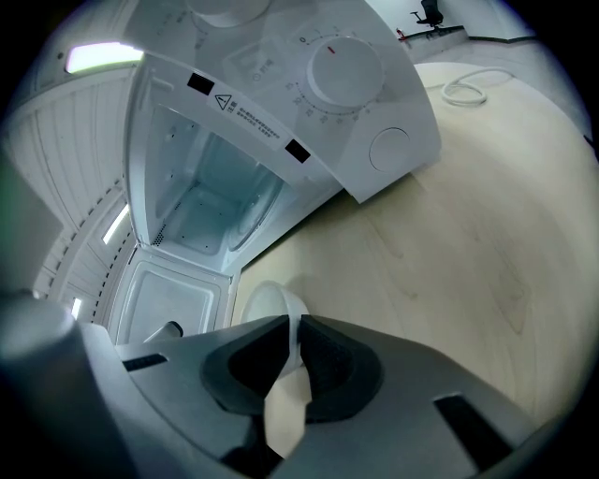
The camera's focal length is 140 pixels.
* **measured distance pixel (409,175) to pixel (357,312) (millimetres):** 144
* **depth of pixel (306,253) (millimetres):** 190
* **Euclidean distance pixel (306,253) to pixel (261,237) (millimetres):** 81
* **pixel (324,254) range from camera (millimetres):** 165
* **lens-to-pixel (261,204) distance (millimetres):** 264
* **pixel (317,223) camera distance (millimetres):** 195
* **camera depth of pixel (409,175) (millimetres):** 112
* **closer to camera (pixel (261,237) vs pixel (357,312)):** pixel (357,312)
